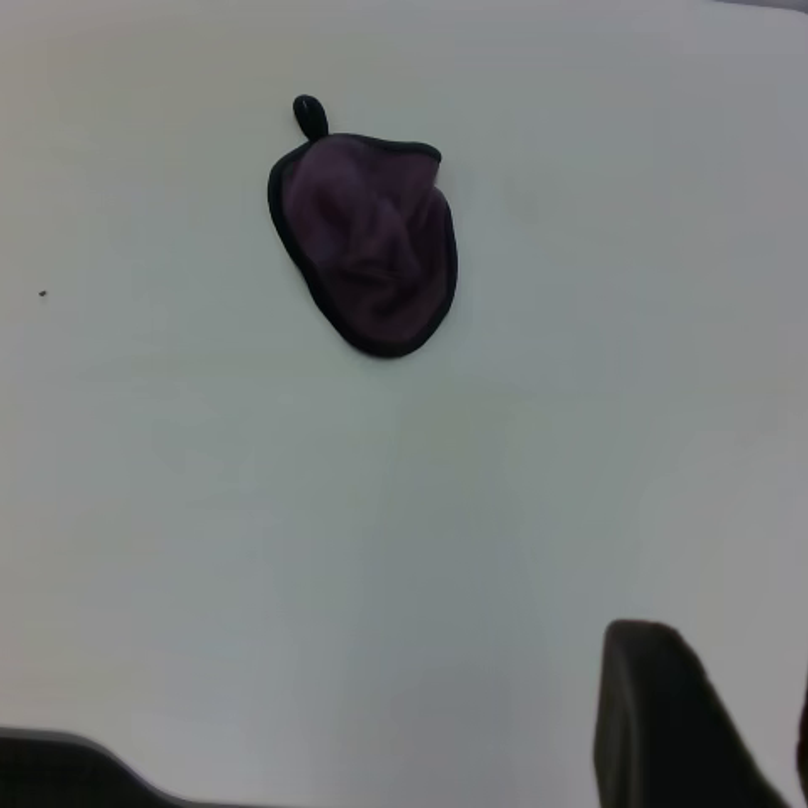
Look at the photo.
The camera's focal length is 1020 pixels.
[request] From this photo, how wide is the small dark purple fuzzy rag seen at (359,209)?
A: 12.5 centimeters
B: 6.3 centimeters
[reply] A
